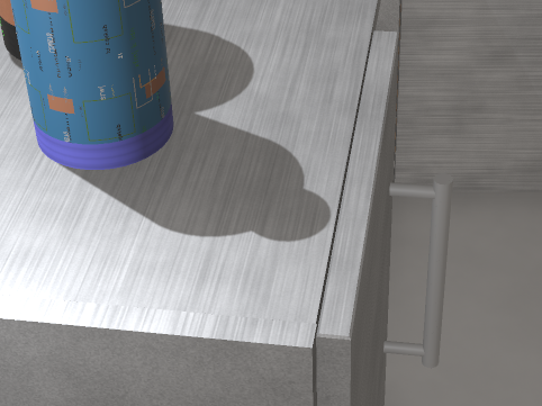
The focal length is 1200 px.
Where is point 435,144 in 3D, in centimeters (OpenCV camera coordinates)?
(13.8, -4.9, 100.5)

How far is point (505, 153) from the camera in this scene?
1.008m

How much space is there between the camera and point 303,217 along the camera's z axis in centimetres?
53.6

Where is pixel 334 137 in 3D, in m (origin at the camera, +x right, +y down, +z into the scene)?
(0.031, -0.032, 0.584)

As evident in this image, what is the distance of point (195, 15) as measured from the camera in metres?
0.683

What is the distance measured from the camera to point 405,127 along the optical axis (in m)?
0.996

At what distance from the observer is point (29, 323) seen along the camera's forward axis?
1.603 feet

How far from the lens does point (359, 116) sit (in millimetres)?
597

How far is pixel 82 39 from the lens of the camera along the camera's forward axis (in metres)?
0.525

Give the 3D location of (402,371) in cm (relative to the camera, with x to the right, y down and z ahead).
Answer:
(9.6, 12.3, 87.4)

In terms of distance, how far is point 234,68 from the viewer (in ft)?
2.090

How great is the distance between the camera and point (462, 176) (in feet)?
3.361
